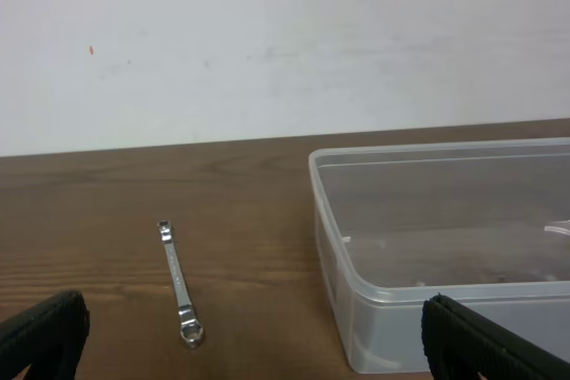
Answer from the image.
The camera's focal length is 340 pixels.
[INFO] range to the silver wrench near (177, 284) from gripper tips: 246 millimeters
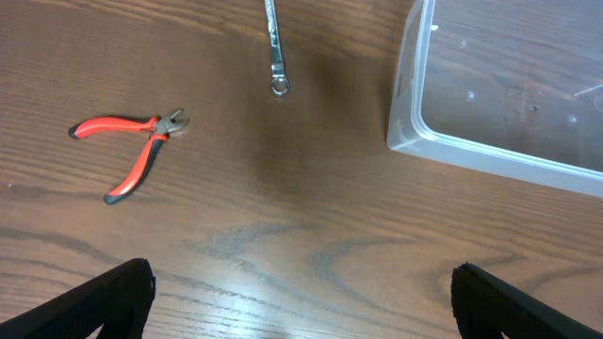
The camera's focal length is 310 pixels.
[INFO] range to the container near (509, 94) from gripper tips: 351 millimeters
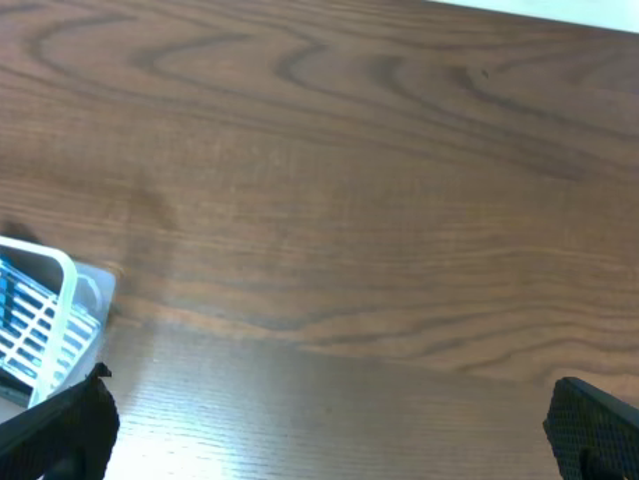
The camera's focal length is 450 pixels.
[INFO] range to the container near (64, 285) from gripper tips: 284 millimeters
